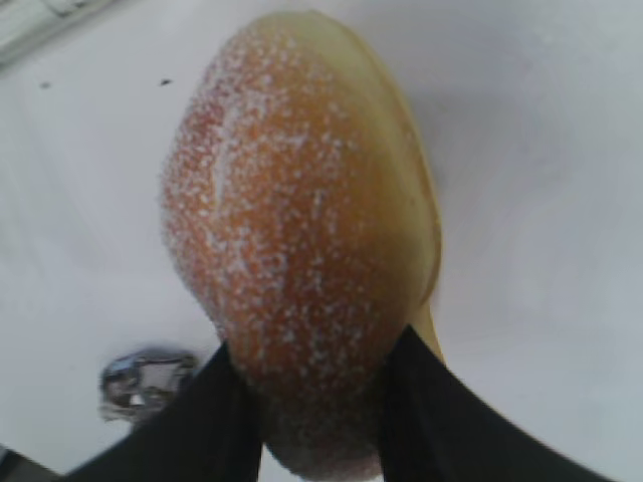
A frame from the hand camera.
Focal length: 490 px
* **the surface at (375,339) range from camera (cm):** 9
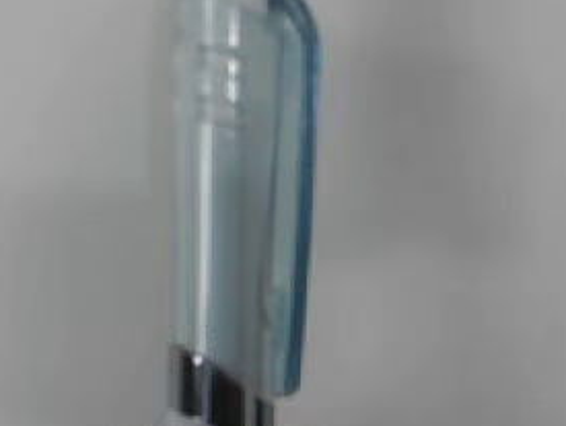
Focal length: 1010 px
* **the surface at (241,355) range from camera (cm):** 10
